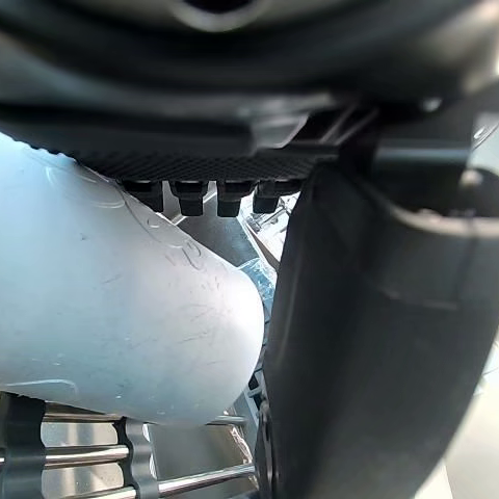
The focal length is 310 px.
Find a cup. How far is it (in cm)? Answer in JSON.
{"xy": [66, 301], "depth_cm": 7.0}
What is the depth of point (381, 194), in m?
0.046
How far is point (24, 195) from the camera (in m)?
0.065
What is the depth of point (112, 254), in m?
0.074
